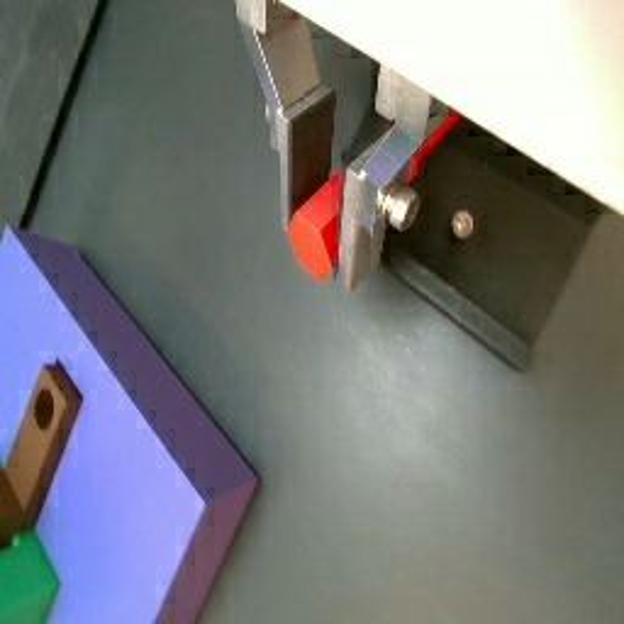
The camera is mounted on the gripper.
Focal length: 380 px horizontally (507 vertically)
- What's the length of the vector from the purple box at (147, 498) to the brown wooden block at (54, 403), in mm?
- About 77 mm.
